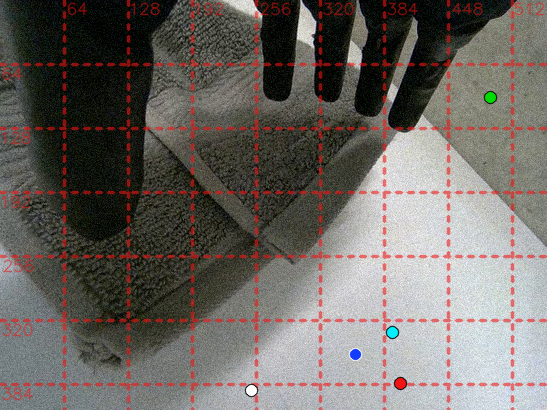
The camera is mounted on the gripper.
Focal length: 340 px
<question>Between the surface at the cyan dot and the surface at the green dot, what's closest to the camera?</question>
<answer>surface at the cyan dot</answer>
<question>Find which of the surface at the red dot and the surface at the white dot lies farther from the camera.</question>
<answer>surface at the red dot</answer>
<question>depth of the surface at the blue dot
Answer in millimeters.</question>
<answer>272</answer>
